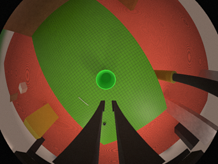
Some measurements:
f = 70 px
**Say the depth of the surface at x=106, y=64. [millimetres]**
I'd say 380 millimetres.

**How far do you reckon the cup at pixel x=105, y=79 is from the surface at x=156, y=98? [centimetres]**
Close to 35.9 centimetres.

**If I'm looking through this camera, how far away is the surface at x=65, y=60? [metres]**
Estimated at 0.371 metres.

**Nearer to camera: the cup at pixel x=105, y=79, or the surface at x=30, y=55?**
It's the cup at pixel x=105, y=79.

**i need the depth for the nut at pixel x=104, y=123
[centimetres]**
Approximately 43.0 centimetres.

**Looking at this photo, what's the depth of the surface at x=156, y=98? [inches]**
I'd estimate 16.5 inches.

